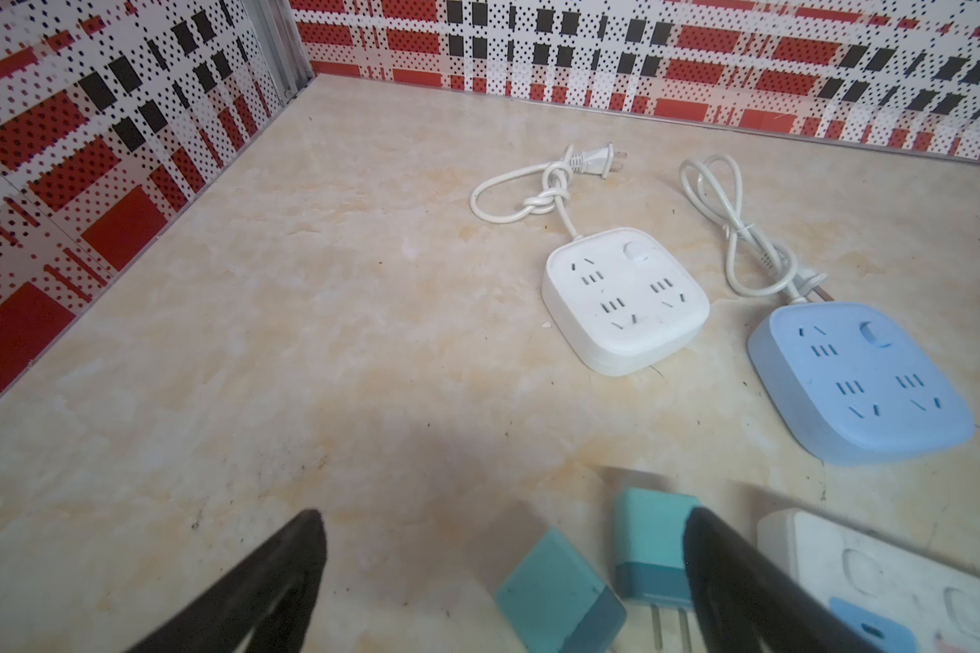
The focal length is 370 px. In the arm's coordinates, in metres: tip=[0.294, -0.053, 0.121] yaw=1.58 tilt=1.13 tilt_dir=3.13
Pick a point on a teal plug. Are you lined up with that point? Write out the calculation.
Teal plug: at (556, 593)
Spot straight below the gripper: (487, 583)
Offset right in the picture ≈ 0.029 m
Offset up in the picture ≈ -0.006 m
Picture right, in the arm's axes = (cos(yaw), sin(yaw)) = (cos(1.58), sin(1.58)) = (-0.009, 1.000)
Picture up, in the arm's axes = (-sin(yaw), cos(yaw)) = (-1.000, -0.009)
Move = offset right * picture right + offset up * picture up = 0.029 * (-0.009, 1.000) + (-0.006) * (-1.000, -0.009) = (0.006, 0.029) m
Target = tip + move = (0.294, -0.053) + (0.006, 0.029) = (0.300, -0.024) m
Distance to move = sqrt(0.006^2 + 0.029^2) = 0.030 m
Lined up (within 0.02 m)? 0.030 >= 0.02, so no
